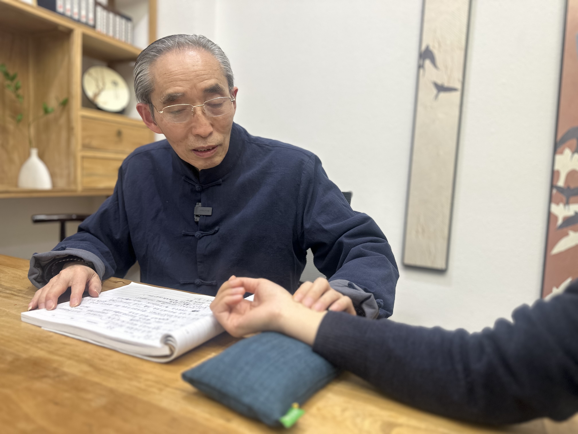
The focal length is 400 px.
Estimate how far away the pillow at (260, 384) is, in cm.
48.2
